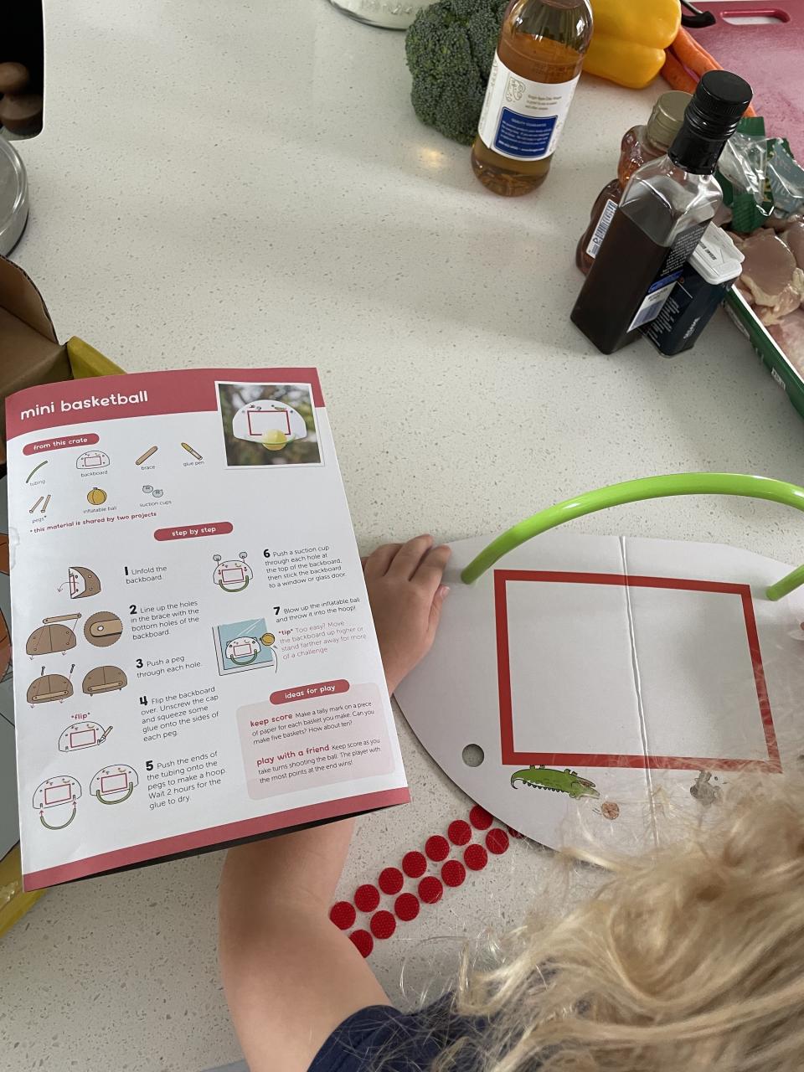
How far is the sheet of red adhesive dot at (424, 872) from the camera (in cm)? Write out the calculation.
Endpoints: (346, 935), (497, 822)
True size ≈ 11.7 cm
Size in pixels = √((497 − 346)² + (935 − 822)²) = 189 px
Focal length ≈ 840 px
Distance from the camera = focal length × true size / size in pixels = 840 × 11.7 / 189 = 52.0 cm
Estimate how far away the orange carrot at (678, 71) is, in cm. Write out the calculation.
Endpoints: (664, 63), (694, 89)
True size ≈ 4.4 cm
Size in pixels = √((694 − 664)² + (89 − 63)²) = 40 px
Distance from the camera = focal length × true size / size in pixels = 840 × 4.4 / 40 = 92.4 cm
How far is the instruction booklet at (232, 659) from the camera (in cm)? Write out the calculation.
Endpoints: (200, 371), (200, 852)
True size ≈ 26.9 cm
Size in pixels = 852 − 371 = 481 px
Distance from the camera = focal length × true size / size in pixels = 840 × 26.9 / 481 = 47.0 cm
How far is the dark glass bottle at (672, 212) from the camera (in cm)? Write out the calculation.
Endpoints: (738, 75), (588, 342)
True size ≈ 23.4 cm
Size in pixels = √((738 − 588)² + (342 − 75)²) = 306 px
Distance from the camera = focal length × true size / size in pixels = 840 × 23.4 / 306 = 64.2 cm
